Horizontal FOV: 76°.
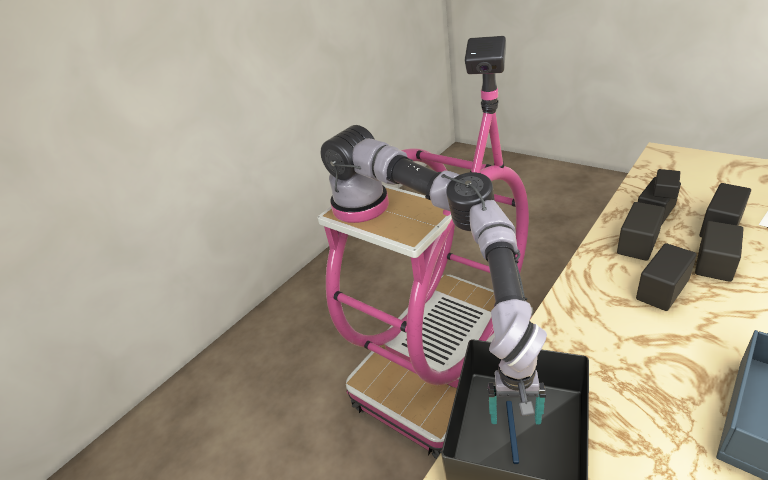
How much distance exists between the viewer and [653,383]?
1.208 meters

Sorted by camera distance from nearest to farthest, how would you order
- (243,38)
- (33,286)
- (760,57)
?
(33,286)
(243,38)
(760,57)

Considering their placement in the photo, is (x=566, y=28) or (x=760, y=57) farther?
(x=566, y=28)

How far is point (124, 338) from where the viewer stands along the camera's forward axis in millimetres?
2172

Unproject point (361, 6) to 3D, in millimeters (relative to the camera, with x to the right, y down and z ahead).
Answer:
(-127, -1322, 2762)

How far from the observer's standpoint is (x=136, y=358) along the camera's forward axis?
224.6cm

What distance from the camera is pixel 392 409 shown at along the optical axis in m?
1.868

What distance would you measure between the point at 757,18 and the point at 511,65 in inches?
53.18

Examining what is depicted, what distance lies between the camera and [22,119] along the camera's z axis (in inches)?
65.29

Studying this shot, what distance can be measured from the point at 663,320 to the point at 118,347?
2.128m

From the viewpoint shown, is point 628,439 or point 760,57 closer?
point 628,439

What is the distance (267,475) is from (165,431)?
1.865 ft

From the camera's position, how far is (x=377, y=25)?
2.907 m

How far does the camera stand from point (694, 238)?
1603 millimetres

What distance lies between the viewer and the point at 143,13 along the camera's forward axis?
1869 mm

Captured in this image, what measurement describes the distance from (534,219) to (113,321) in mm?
2332

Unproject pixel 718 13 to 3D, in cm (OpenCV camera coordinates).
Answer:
(171.8, -116.3, 250.5)

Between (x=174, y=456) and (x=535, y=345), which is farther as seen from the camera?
(x=174, y=456)

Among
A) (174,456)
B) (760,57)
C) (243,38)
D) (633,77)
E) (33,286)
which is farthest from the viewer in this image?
(633,77)

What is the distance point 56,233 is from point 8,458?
0.923 m

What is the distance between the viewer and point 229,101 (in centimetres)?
226.4

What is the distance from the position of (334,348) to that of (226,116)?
1223mm

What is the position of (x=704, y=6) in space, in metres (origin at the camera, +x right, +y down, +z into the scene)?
(1.659, -1.208, 2.524)
